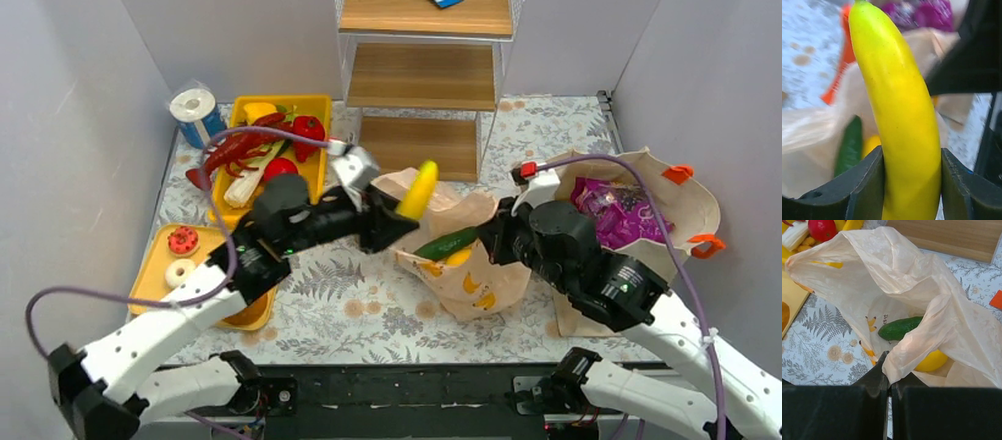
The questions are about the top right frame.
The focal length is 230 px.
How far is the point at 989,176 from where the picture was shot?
1.527 feet

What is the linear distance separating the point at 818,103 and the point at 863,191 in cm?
46.8

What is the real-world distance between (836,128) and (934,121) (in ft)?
0.626

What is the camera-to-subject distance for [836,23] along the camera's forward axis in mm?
693

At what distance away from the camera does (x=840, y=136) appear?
393mm

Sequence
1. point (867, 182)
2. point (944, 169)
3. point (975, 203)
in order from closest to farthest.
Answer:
point (975, 203), point (867, 182), point (944, 169)

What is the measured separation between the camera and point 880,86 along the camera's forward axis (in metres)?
0.112

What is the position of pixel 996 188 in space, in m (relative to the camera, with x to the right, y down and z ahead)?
(0.037, 0.028, 0.077)

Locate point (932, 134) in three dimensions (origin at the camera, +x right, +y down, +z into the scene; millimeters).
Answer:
(21, 12, 117)

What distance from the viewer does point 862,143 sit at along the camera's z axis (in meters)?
0.404

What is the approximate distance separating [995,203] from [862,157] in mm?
346

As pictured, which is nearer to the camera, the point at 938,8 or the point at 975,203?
the point at 975,203

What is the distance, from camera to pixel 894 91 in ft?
0.361

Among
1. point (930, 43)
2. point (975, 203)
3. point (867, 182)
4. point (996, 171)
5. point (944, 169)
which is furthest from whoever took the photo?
point (996, 171)

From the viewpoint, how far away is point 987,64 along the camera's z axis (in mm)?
200

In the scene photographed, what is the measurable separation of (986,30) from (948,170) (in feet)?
0.419

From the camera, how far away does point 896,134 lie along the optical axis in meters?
0.113

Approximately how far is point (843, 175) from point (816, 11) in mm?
719

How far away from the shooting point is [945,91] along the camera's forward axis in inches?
9.05

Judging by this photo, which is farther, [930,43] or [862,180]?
[930,43]

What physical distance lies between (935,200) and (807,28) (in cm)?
65.1

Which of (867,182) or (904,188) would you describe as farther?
(904,188)

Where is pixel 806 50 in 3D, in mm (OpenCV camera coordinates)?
(-212, -149, 613)
